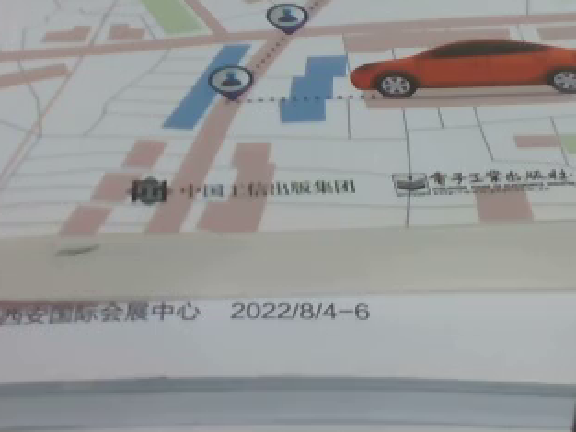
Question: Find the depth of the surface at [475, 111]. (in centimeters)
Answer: 25.7 centimeters

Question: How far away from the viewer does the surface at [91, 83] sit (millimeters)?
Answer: 262 millimeters

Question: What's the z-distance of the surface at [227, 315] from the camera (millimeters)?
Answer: 232 millimeters

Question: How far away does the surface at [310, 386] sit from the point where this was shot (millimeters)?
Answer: 224 millimeters

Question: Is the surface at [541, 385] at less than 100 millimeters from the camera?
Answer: nope

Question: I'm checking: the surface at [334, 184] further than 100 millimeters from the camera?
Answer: yep

